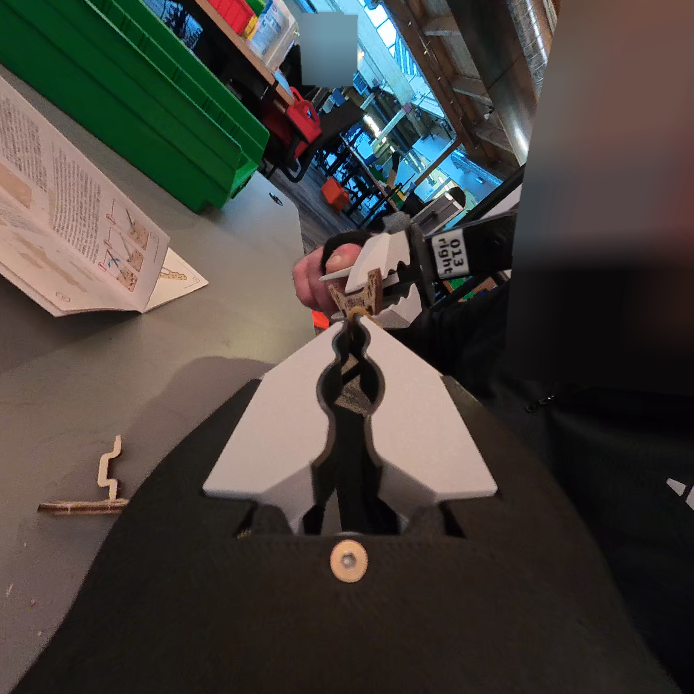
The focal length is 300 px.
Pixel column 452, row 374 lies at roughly 45.5 cm from the camera.
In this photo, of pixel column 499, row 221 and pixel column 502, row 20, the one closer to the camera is pixel column 499, row 221.
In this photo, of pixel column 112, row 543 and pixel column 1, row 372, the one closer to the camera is pixel column 112, row 543.
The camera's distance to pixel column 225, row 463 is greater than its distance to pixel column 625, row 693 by 3.3 cm.
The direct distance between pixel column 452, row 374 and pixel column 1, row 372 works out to 45.0 cm.
